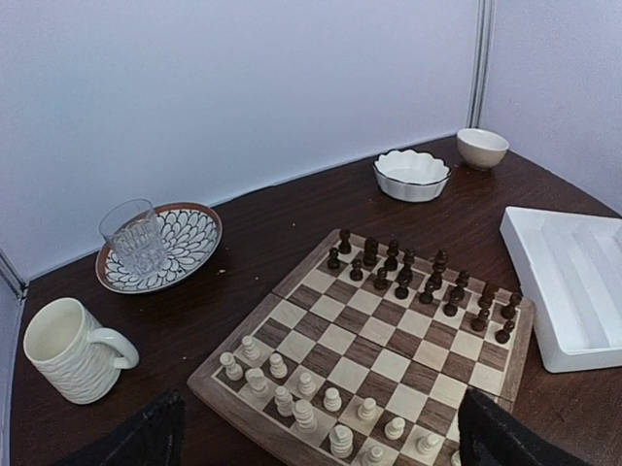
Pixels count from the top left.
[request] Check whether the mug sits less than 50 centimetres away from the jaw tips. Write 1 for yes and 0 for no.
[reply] 1
